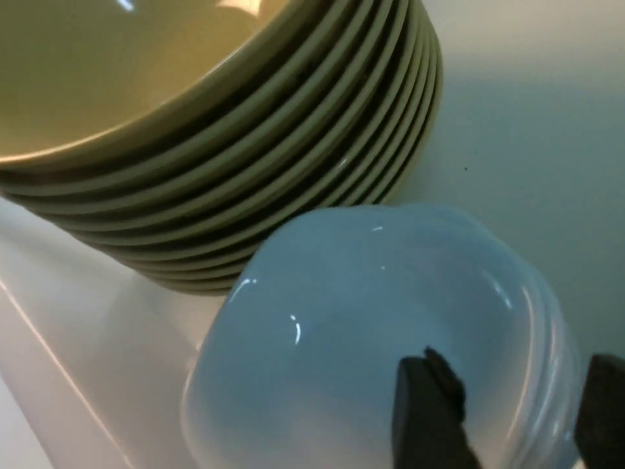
[request] I'd like the distance from the camera to the spot at [120, 65]. Roughly is fine.
[reply] around 36 cm
[request] Which is farther out, the spot at [407, 327] or the spot at [172, 27]?
[reply] the spot at [172, 27]
[request] Depth comparison between the spot at [377, 451] and the spot at [165, 25]: which is farther?
[reply] the spot at [165, 25]
